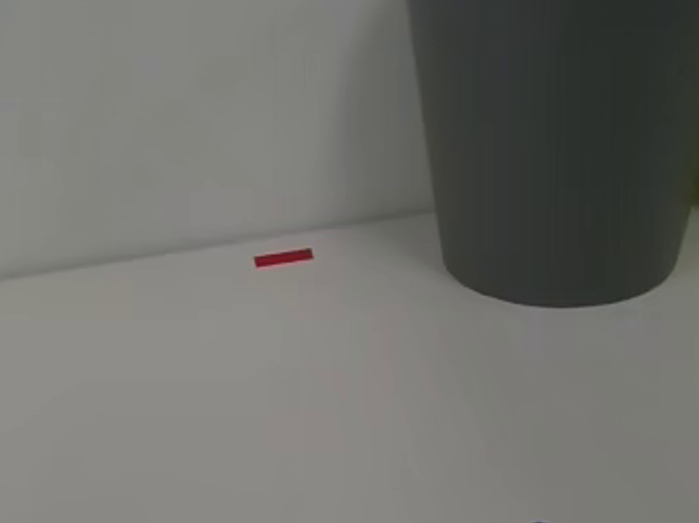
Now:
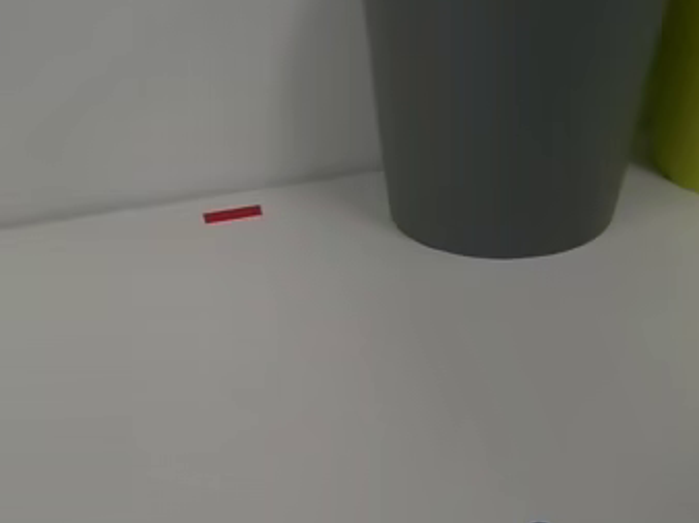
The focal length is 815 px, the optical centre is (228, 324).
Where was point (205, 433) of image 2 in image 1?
[245, 484]
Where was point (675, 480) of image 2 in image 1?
out of view
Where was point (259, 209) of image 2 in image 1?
[310, 253]
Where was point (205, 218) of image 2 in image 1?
[256, 261]
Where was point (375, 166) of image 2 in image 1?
[428, 208]
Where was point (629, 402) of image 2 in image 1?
[685, 464]
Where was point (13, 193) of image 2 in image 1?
[68, 235]
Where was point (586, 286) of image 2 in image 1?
[643, 337]
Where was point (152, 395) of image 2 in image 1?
[194, 444]
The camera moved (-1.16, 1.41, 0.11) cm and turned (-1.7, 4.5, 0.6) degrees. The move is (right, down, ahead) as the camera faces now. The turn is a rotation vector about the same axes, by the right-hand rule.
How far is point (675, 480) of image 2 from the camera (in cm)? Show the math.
In image 1: out of view, so can't triangulate
Depth ~ 35.4 cm
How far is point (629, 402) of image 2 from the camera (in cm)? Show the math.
In image 1: (685, 464)
Lens distortion: small
Corrected for the turn = (685, 464) rotated by (1.7, -4.5, -0.6) degrees = (604, 430)
Shift in y = 430 - 402 = 28 px
Pixels from centre = 430 - 324 = 106 px
Depth = (focal length * move down - pixels from centre * move ahead) / shift = (815 * 1.41 - 106 * 0.11) / 28 = (1149.15 - 11.66) / 28 = 1137.49 / 28 = 40.6 cm
